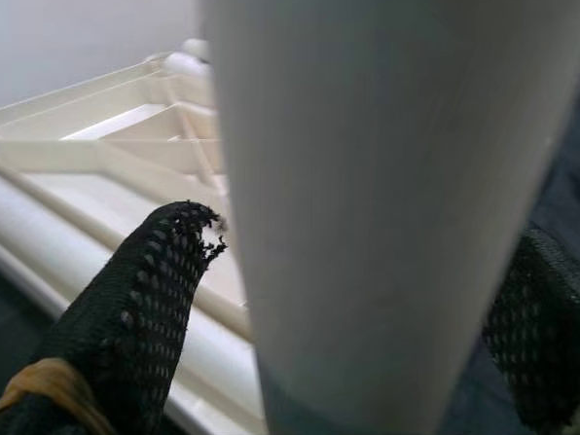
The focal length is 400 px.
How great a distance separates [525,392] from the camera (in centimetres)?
6.6

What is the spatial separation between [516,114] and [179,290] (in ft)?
0.207

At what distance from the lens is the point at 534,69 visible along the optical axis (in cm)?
4.5

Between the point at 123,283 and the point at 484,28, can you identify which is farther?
the point at 123,283

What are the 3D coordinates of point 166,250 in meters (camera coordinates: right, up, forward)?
(-0.024, -0.006, 0.076)

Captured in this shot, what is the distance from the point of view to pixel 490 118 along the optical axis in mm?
46

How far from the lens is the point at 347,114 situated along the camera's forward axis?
44 mm

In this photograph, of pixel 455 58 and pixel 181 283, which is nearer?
pixel 455 58

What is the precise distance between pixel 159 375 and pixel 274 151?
0.143 feet

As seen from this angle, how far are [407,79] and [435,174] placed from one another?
0.013 metres

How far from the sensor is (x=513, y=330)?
0.227 feet

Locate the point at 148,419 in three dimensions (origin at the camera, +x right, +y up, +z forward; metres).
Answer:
(-0.023, -0.032, 0.063)

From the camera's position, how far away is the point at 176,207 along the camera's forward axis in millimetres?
89

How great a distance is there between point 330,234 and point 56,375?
0.041 metres

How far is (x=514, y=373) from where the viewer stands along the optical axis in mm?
69

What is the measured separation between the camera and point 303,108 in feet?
0.152

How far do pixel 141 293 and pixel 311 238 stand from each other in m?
0.030

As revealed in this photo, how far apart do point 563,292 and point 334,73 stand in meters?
0.050

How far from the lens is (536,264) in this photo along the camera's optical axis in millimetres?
67

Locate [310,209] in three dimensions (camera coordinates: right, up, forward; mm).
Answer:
(3, 1, 54)
